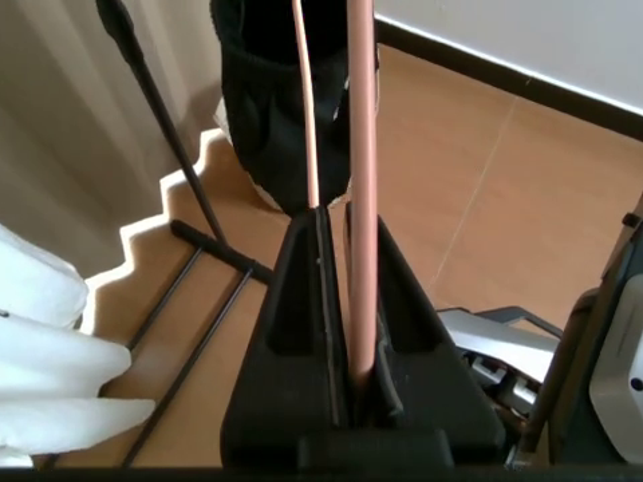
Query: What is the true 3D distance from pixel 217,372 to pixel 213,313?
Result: 16.1 cm
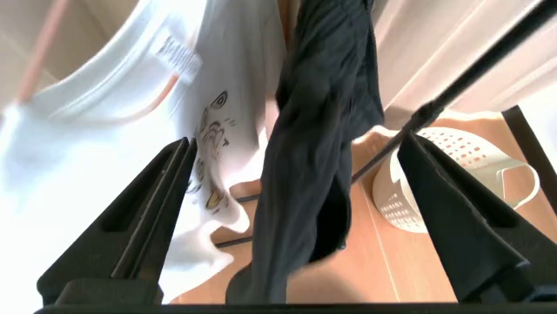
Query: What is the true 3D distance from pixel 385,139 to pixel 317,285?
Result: 73.8 cm
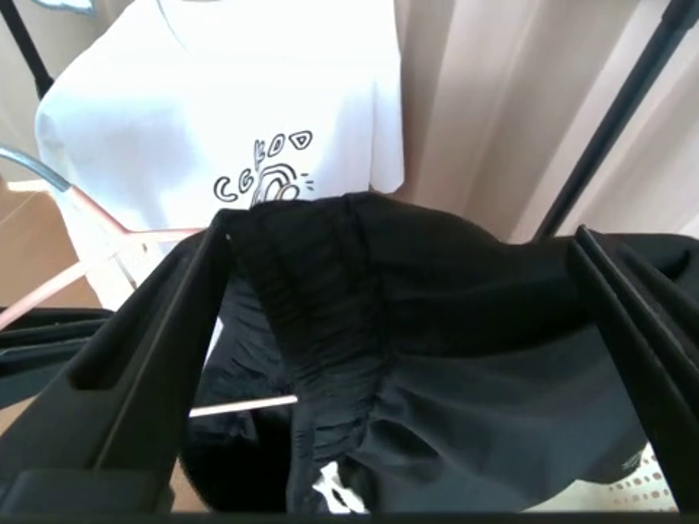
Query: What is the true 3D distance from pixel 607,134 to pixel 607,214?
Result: 50.0 cm
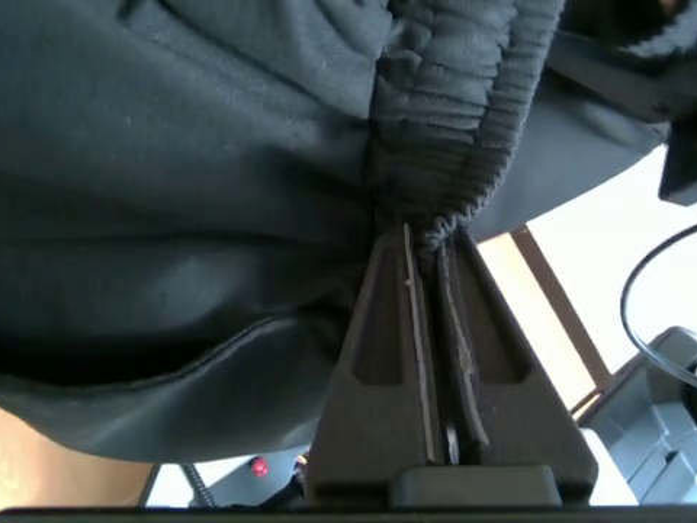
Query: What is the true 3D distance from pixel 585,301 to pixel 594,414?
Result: 118.6 cm
